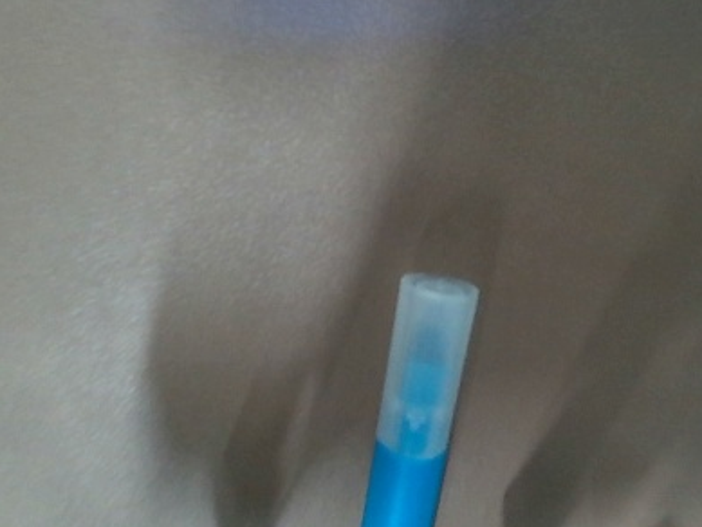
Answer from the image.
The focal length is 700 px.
pixel (517, 490) depth:
16 centimetres
pixel (204, 89) depth estimate:
14 centimetres
depth at pixel (544, 387):
15 centimetres
pixel (222, 363) distance from lens:
15 centimetres
